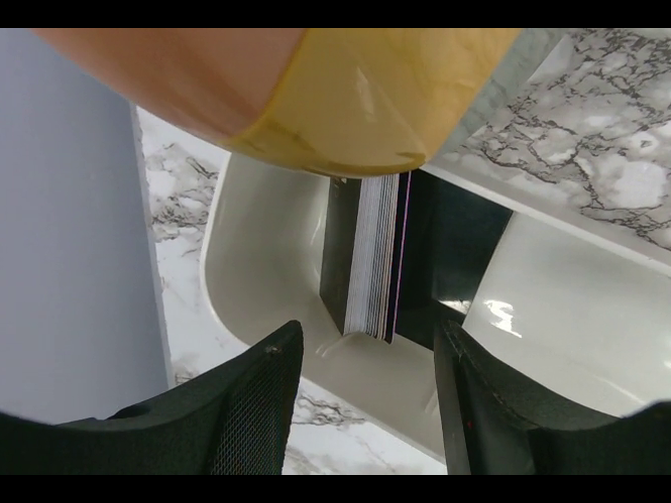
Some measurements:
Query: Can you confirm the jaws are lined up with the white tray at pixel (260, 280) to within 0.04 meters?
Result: no
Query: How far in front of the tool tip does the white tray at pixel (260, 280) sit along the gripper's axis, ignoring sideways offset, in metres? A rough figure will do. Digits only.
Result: 0.06
